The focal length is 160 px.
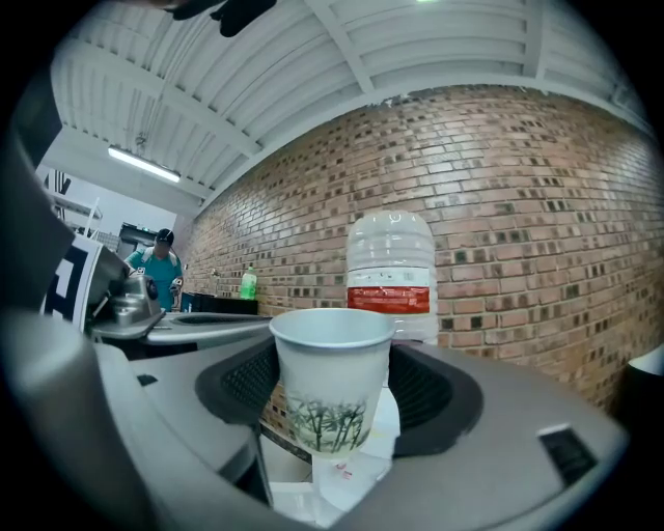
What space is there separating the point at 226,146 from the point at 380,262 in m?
2.57

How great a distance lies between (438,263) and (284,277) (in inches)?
30.50

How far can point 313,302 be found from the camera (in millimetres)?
761

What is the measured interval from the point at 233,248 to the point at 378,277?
140.9 centimetres

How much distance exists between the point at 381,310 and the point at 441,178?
65.2 centimetres

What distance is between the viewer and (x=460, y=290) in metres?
0.47

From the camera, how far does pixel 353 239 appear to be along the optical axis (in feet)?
1.33

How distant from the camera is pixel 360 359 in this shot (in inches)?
2.39

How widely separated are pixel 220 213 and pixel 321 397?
230.4cm

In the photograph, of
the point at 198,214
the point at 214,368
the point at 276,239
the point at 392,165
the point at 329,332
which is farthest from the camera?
the point at 198,214

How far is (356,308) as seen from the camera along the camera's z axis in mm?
347

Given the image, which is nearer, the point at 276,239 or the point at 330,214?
the point at 330,214

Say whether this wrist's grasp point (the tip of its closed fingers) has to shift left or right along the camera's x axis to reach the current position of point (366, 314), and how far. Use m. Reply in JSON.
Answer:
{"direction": "right", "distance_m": 0.030}

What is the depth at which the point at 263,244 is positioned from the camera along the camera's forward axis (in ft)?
3.51

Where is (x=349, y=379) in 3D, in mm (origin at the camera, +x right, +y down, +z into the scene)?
(8, 53, 61)

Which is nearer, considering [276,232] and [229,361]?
[229,361]

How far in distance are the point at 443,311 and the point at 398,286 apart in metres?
0.35

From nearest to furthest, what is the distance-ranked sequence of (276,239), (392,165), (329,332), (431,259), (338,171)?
(329,332) → (431,259) → (392,165) → (338,171) → (276,239)

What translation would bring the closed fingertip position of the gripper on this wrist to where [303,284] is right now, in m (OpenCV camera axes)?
(-0.144, 0.072, 0.708)

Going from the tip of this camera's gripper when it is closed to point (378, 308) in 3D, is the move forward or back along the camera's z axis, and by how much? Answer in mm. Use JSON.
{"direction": "forward", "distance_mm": 201}

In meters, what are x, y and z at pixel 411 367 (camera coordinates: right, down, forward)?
(0.038, 0.051, 0.062)

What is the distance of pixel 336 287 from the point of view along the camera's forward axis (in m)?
0.71

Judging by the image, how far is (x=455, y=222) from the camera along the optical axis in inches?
20.16

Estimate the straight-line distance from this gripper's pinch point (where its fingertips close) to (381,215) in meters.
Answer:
0.33

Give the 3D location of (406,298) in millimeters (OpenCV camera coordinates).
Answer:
(149, 75, 293)

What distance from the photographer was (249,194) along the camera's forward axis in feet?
4.51
